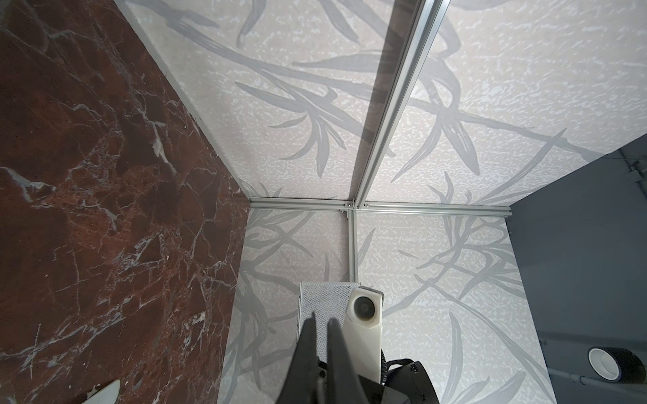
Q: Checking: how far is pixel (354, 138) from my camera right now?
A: roughly 54.8 centimeters
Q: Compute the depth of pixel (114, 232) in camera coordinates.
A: roughly 27.8 centimeters
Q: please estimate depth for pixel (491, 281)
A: roughly 76.0 centimeters
